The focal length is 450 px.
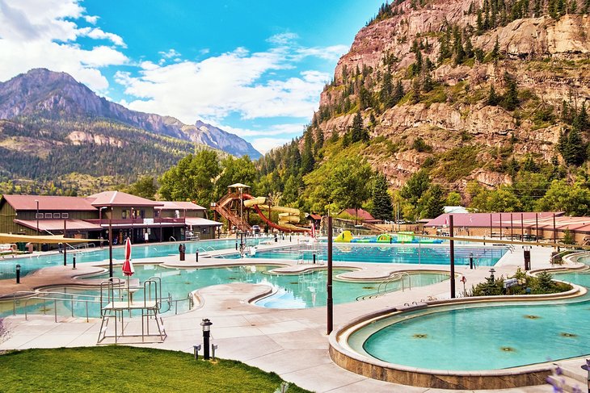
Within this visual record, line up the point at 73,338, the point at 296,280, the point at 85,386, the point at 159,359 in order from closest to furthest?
the point at 85,386, the point at 159,359, the point at 73,338, the point at 296,280

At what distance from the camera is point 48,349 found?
1143cm

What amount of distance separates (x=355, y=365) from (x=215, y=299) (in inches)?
405

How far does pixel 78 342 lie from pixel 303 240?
45.5 metres

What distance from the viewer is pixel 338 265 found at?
33.0 meters

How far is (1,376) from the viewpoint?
9008 millimetres

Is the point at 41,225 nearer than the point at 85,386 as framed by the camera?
No

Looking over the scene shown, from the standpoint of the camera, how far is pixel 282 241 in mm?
56938

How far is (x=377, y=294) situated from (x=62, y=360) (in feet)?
46.6

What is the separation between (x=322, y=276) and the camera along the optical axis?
29.9 meters

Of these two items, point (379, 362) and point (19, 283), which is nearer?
point (379, 362)

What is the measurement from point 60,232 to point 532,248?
166ft

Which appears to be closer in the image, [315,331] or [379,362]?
[379,362]

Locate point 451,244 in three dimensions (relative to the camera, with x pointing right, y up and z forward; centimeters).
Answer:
(621, -189, 1780)

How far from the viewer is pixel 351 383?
30.0 ft

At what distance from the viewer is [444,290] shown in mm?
21188

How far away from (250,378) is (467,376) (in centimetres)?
433

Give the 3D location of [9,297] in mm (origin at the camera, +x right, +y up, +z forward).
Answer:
(-12588, -4451, 19734)

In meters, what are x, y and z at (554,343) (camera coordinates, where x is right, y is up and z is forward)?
(7.67, -4.35, 13.26)

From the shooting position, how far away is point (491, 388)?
8695mm

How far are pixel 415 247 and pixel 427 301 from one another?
35.6 m

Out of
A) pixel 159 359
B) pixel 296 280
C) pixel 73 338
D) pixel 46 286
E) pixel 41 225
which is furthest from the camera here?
pixel 41 225

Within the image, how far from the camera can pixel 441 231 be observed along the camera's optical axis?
66.4m
